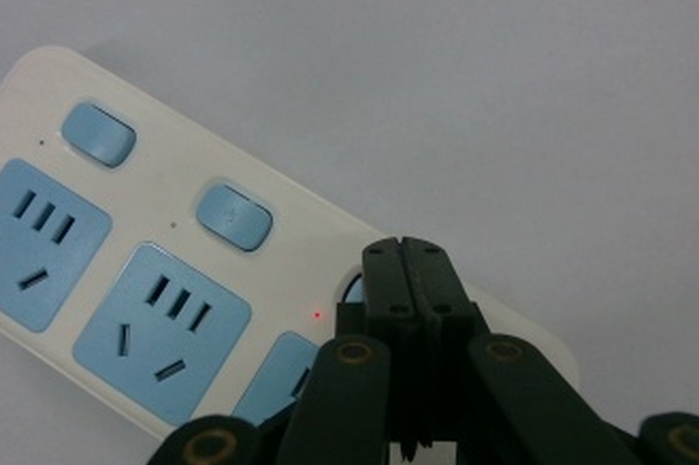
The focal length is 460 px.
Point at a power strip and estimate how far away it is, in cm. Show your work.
Location: (118, 239)
Endpoints: (64, 374), (206, 131)
Size in pixels = sqrt((206 - 64)^2 + (374 - 131)^2) = 281 px
Physical size ≈ 6.9 cm
Distance from the camera = focal length * physical size / size in pixels = 460 * 6.9 / 281 = 11.3 cm
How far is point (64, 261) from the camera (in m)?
0.114
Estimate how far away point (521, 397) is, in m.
0.060
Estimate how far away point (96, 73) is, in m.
0.120
